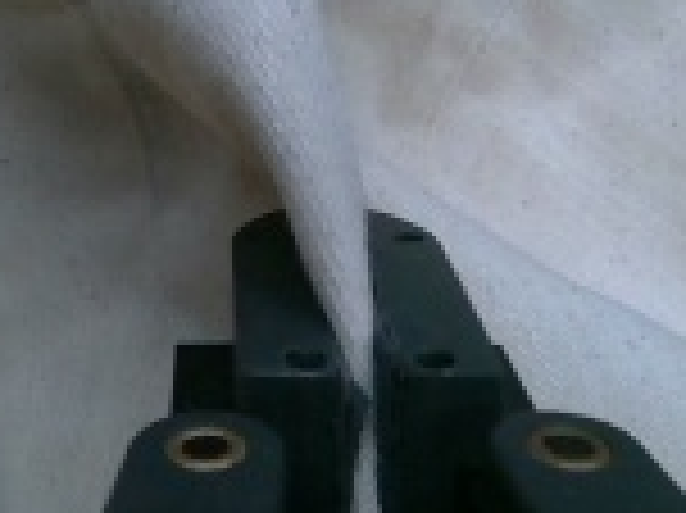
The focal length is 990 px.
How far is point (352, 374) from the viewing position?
0.283 feet

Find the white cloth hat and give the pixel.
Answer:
(170, 102)

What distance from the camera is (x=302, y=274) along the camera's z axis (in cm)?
9.6

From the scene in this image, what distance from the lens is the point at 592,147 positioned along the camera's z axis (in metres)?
0.181

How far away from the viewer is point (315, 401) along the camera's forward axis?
80 mm

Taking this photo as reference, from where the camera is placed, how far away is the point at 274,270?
0.316ft

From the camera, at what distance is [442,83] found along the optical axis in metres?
0.184

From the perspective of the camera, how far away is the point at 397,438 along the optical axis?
0.081 meters

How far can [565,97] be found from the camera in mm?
183
